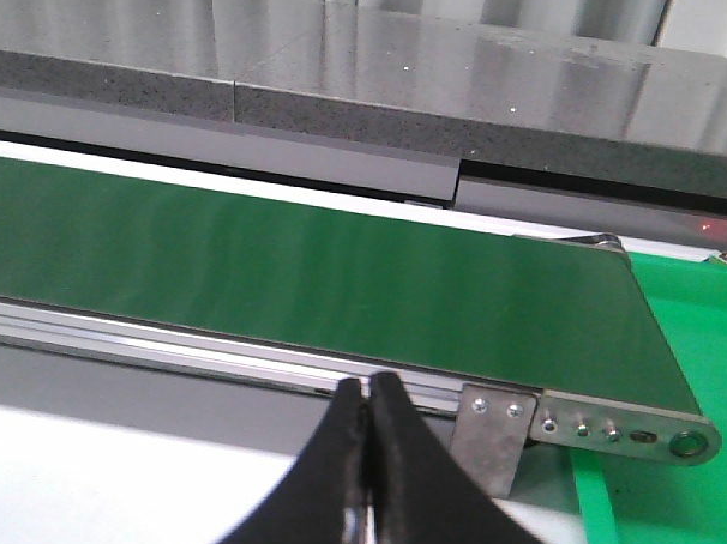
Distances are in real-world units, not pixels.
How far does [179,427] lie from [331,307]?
0.349 ft

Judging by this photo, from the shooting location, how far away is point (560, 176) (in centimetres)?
56.1

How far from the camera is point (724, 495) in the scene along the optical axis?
0.317 meters

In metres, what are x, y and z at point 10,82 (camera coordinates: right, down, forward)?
(-0.338, -0.182, 0.567)

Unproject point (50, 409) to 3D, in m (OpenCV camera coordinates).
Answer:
(-0.168, 0.074, 0.323)

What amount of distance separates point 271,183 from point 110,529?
38.3 cm

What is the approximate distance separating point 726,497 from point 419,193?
0.358m

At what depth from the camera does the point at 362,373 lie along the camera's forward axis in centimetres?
27.8

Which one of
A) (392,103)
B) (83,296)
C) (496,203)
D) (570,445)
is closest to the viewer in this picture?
(570,445)

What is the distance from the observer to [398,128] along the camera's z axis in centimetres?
53.9

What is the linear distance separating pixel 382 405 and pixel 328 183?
0.504m

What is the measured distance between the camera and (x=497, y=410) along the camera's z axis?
10.81 inches

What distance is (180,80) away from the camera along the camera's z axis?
0.540 meters

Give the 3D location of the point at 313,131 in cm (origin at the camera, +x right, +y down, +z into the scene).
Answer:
(-4.7, -13.2, 55.0)

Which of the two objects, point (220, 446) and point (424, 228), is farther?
point (424, 228)

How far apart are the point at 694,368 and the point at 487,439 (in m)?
0.211

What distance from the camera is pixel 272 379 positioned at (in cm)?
28.6

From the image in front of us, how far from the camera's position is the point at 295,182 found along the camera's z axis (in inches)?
23.30

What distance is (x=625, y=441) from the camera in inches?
10.65

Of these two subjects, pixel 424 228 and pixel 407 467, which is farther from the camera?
pixel 424 228

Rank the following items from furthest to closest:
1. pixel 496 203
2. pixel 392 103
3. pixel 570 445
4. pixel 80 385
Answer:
pixel 496 203 > pixel 392 103 > pixel 80 385 > pixel 570 445

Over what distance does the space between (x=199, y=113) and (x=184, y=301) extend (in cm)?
30.9

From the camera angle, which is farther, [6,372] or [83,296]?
[6,372]
